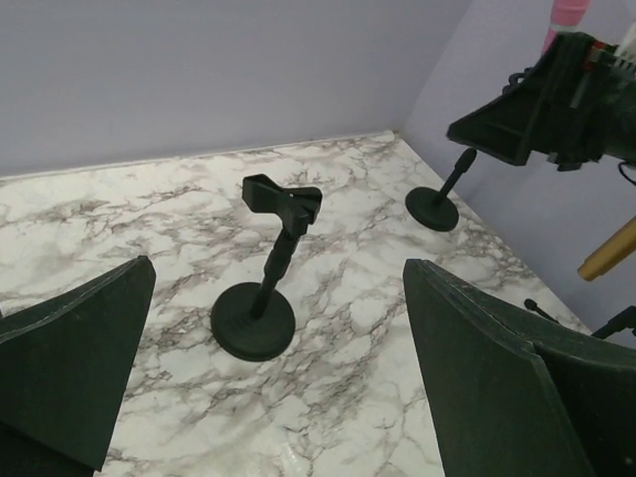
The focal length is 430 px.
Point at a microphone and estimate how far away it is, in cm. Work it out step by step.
Location: (570, 6)
Edges: (552, 8), (580, 18)
Apparent size = √((580 − 552)² + (18 − 8)²) = 30 px
True size ≈ 4.1 cm
Distance = focal length × true size / apparent size = 430 × 4.1 / 30 = 58.8 cm
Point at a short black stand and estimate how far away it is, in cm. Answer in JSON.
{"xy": [253, 322], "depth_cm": 54.1}
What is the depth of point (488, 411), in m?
0.086
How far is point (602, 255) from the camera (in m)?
0.610
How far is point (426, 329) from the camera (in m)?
0.125
